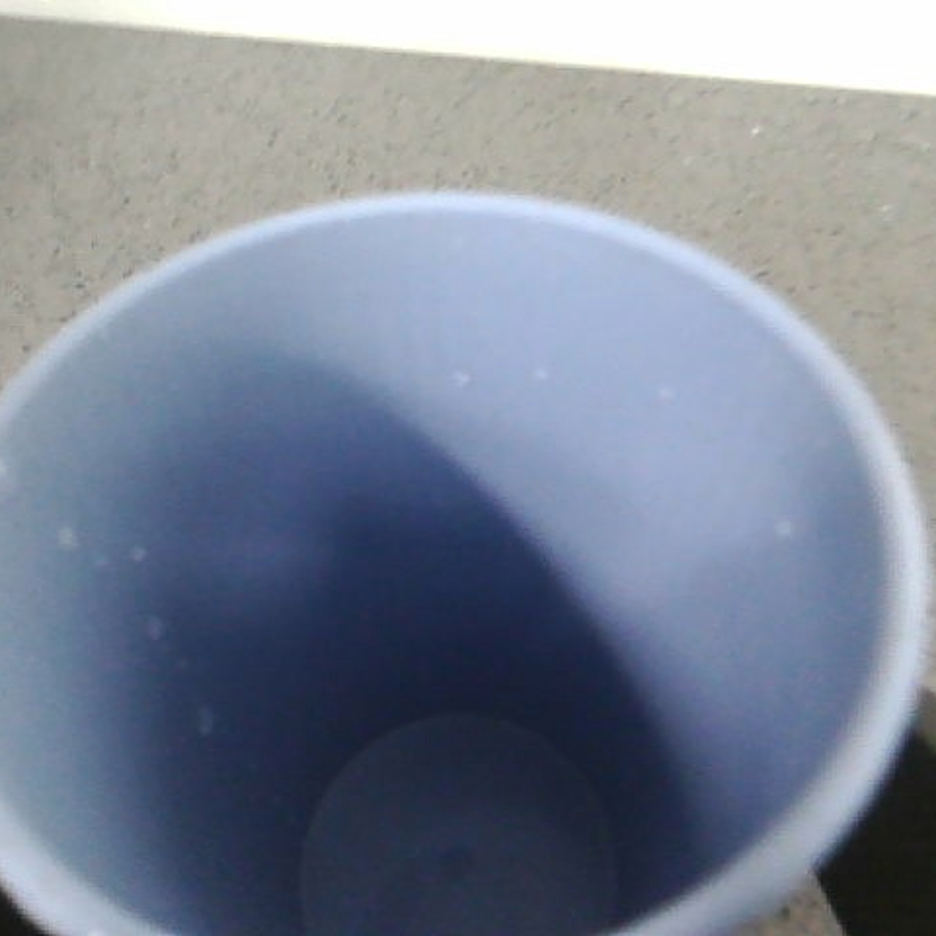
wrist view, how much up or down to line the jaws with the cup (mm)? Number only. Use signs: + is up. -> +8
Tell me the distance from the viewpoint to the cup. In mm, please. Number only. -> 135
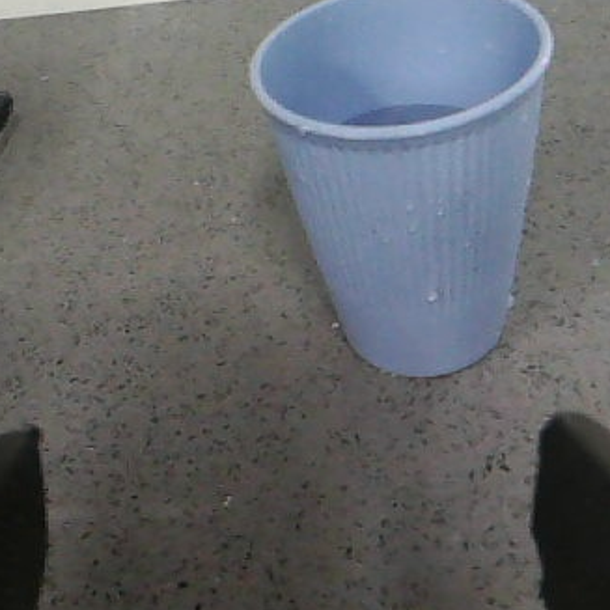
wrist view, how much up or down to line the jaws with the cup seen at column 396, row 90 (mm)? Number only. Count up as positive. -> +12
Tell me the distance from the viewpoint to the cup. In mm, please. Number only. -> 301
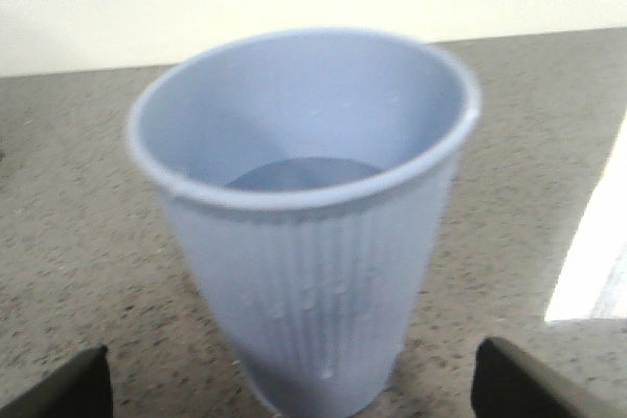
wrist view, how much up or down to line the jaws with the cup (mm)? Number only. Positive means up. -> +30
Tell me the distance from the viewpoint to the cup. In mm, please. Number only. -> 107
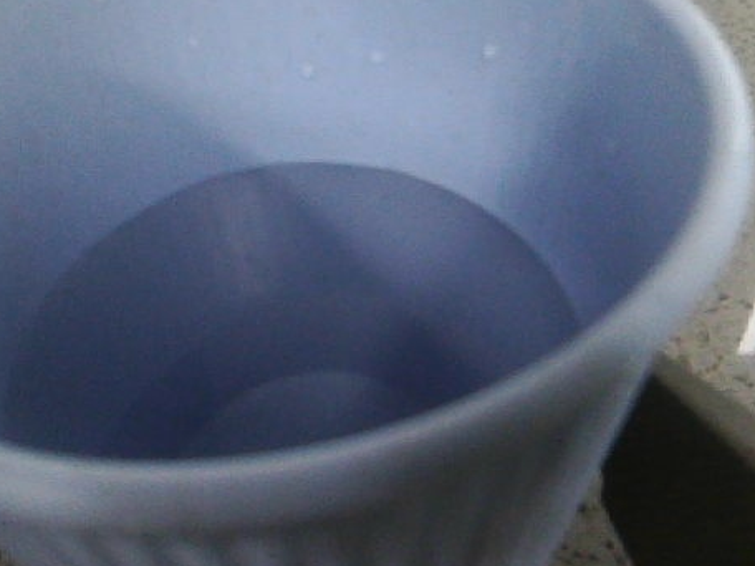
wrist view, how much up or down to line the jaws with the cup (mm)? Number only. Use signs: + is up. -> +51
Tell me the distance from the viewpoint to the cup. In mm, please. Number only. -> 113
